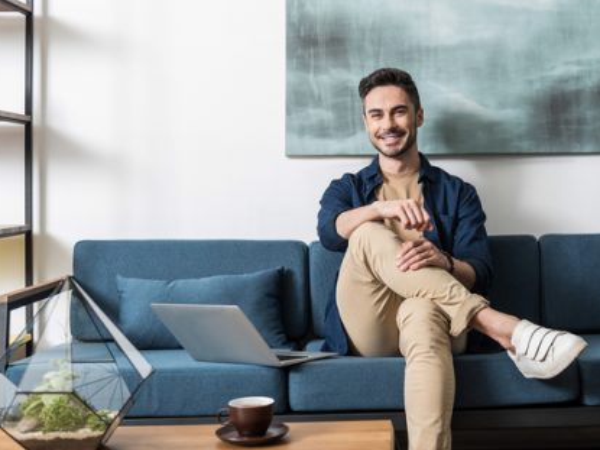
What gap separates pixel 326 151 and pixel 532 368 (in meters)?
1.26

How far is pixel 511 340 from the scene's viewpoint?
252 centimetres

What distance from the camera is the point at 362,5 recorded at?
11.2 ft

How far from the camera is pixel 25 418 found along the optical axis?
1.78m

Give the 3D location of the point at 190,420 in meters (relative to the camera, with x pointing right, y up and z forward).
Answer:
(-0.30, -0.54, 2.66)

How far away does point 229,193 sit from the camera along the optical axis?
138 inches

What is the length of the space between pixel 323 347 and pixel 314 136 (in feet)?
2.80

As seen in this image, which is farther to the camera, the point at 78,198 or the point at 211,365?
the point at 78,198

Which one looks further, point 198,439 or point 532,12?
point 532,12

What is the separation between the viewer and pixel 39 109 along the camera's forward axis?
3554mm

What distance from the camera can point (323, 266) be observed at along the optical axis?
3209 millimetres

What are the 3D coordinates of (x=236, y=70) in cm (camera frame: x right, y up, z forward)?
(-23, 57, 349)

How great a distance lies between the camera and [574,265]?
3157mm

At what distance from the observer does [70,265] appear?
3575 mm

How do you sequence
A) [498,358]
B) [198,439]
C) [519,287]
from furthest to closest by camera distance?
[519,287] > [498,358] > [198,439]

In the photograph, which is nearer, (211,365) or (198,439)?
(198,439)

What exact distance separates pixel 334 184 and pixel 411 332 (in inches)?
27.8

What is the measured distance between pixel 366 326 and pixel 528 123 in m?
1.14

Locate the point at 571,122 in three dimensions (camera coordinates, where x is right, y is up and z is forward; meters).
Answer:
(1.01, 0.38, 3.38)

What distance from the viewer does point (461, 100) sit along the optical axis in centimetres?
340

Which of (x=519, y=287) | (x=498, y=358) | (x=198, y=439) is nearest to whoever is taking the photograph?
(x=198, y=439)

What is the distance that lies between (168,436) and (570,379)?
3.94 feet

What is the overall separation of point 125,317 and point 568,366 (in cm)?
141
